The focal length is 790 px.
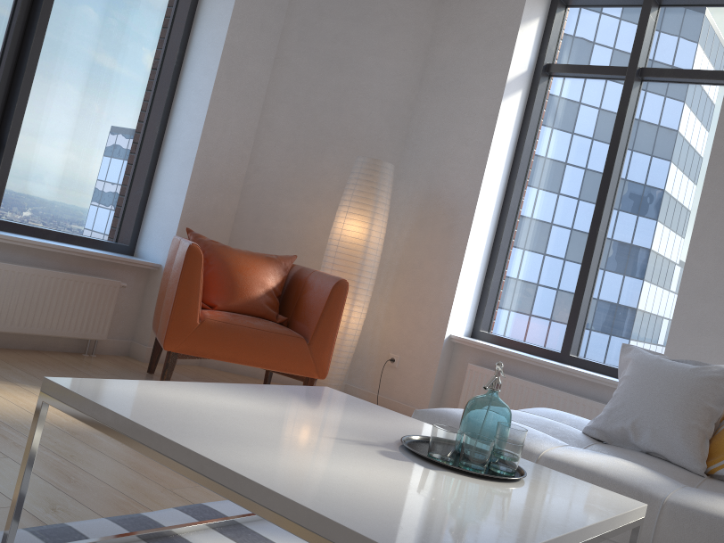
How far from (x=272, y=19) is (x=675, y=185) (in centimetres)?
274

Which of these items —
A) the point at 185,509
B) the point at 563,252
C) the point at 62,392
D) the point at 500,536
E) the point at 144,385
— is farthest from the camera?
the point at 563,252

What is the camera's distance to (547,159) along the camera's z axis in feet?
17.3

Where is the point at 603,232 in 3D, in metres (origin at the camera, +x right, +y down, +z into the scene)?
(1.50, -0.25, 4.93)

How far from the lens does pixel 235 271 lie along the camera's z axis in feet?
14.0

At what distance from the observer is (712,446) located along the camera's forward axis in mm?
2968

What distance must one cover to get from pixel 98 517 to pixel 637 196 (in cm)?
377

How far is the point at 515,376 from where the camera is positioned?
4801 millimetres

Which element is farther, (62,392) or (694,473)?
(694,473)

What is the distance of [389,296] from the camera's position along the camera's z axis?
5267 mm

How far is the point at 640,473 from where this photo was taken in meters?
2.63

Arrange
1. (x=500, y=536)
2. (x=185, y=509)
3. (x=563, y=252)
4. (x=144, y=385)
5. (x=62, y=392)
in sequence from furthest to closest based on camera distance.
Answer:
(x=563, y=252), (x=185, y=509), (x=144, y=385), (x=62, y=392), (x=500, y=536)

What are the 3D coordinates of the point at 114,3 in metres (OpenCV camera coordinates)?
(-1.49, -1.62, 4.70)

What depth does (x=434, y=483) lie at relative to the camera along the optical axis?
174 centimetres

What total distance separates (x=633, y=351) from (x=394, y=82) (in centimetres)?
270

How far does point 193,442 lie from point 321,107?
13.0ft

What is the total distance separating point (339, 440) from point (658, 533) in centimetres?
112

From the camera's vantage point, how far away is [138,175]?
198 inches

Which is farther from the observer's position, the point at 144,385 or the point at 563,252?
the point at 563,252

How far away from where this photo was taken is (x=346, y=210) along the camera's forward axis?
15.9ft

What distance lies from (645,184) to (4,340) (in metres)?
3.83

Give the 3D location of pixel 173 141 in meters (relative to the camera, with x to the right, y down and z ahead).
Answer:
(-1.20, -0.83, 4.98)
